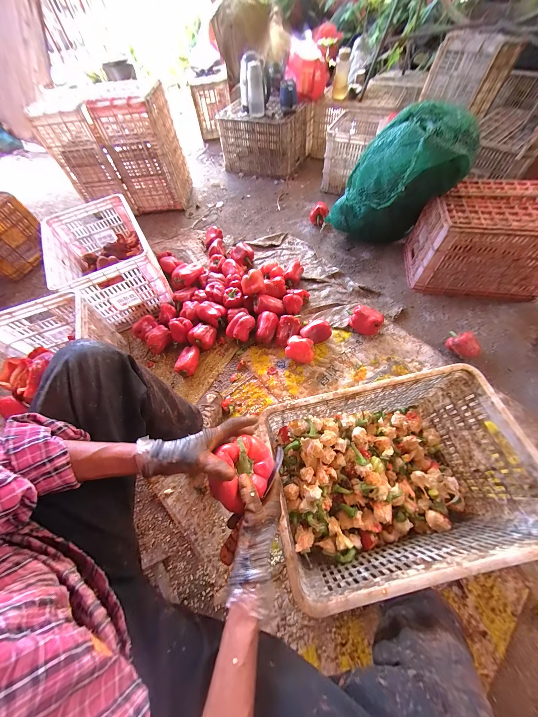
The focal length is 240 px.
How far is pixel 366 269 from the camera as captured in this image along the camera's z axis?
1160mm

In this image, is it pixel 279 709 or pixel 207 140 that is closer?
pixel 279 709

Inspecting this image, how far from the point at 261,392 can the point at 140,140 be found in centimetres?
147.6

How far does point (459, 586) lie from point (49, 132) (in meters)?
2.417

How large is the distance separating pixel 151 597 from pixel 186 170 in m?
2.047

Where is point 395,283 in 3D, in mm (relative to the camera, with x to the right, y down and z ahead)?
(589, -350, 1104)

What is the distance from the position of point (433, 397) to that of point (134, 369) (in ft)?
2.563

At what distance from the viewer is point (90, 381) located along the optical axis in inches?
15.33

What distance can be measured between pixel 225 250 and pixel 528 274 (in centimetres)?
130.3

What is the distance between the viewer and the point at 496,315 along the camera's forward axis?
0.981m

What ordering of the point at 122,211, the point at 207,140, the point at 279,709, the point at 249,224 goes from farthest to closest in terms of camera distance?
the point at 207,140 > the point at 249,224 > the point at 122,211 > the point at 279,709

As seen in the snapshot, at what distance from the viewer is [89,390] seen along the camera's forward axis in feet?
1.275

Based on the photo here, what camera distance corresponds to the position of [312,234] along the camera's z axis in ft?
4.340

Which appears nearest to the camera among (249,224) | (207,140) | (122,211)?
(122,211)

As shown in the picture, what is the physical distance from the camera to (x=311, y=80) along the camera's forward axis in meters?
1.512

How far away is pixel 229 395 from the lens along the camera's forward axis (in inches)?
34.28

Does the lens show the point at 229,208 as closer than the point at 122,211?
No

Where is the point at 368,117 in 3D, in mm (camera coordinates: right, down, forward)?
(640, -1546, 1524)

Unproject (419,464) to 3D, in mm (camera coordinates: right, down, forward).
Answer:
(429, 301, 678)

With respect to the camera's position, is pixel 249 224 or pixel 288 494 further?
pixel 249 224

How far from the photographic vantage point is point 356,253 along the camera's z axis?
3.999 feet

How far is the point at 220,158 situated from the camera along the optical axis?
180.4cm

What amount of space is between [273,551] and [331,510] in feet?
0.687
